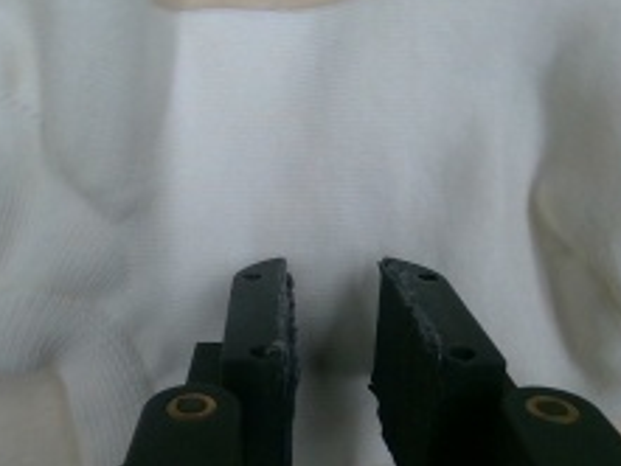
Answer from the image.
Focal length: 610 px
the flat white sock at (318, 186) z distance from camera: 11 cm
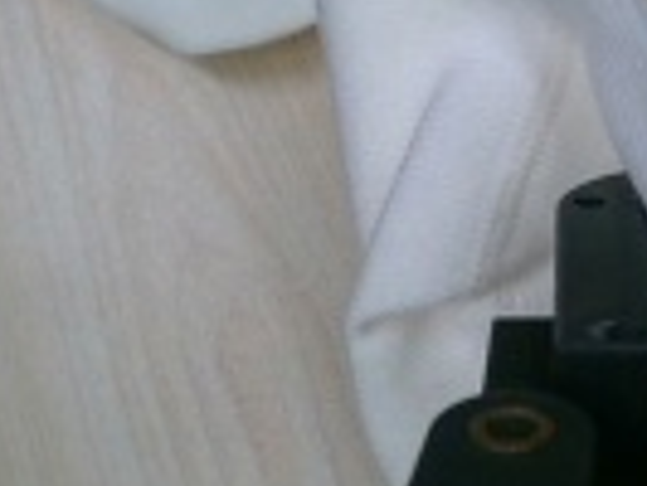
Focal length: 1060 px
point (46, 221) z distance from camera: 21 cm
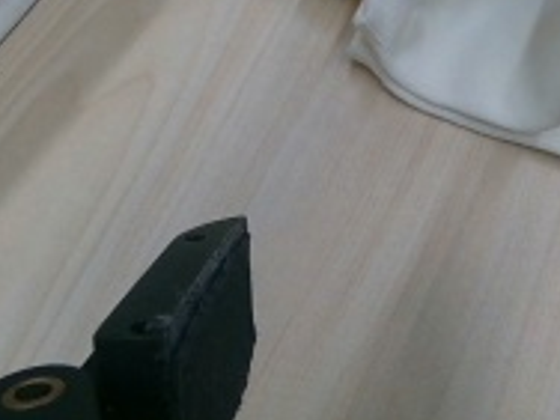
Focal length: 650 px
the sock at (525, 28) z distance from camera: 20 cm
